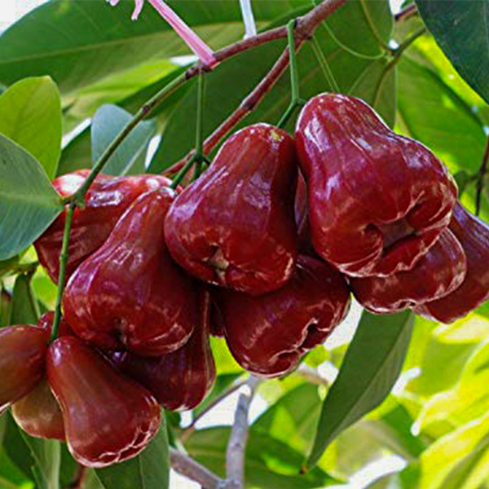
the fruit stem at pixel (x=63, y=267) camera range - 63 centimetres.
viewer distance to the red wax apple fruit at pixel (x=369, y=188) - 57 centimetres.
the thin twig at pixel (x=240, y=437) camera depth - 92 centimetres.
